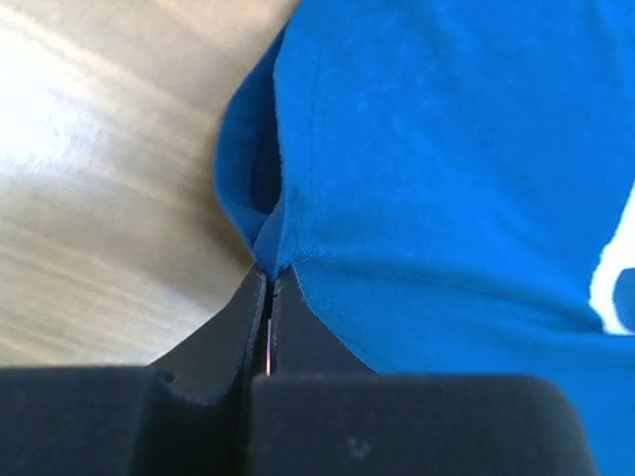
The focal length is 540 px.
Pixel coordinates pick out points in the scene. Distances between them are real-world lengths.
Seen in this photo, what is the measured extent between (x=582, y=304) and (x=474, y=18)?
19.0 centimetres

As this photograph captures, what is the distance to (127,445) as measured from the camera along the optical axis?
3.4 cm

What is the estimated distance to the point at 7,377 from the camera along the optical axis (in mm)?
33

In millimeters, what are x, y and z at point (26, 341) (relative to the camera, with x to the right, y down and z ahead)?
(-109, 39, 196)

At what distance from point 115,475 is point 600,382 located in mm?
394

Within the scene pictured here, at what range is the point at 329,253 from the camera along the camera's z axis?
9.93 inches

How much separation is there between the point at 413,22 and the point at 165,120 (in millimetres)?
140

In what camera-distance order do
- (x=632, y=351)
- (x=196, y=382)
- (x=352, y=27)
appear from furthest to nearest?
(x=632, y=351), (x=352, y=27), (x=196, y=382)

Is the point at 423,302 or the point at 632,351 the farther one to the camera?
the point at 632,351

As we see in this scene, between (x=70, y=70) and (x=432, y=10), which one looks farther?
(x=432, y=10)

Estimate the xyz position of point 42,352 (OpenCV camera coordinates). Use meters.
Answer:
(-0.104, 0.043, 0.199)

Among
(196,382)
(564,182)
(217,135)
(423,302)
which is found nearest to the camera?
(196,382)

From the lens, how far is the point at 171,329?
0.223 meters

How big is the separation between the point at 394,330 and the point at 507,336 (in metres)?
0.079

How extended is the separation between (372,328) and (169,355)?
0.647 ft

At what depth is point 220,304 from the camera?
0.233 metres

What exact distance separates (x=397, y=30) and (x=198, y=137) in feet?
0.394

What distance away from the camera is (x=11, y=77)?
0.610 feet

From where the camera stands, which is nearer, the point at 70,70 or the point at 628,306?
the point at 70,70

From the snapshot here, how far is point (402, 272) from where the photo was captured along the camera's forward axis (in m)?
0.275

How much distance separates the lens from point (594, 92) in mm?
347

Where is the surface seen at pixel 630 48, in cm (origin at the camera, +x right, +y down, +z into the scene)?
(21.1, -12.8, 36.0)

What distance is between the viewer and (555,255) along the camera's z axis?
33.7 cm
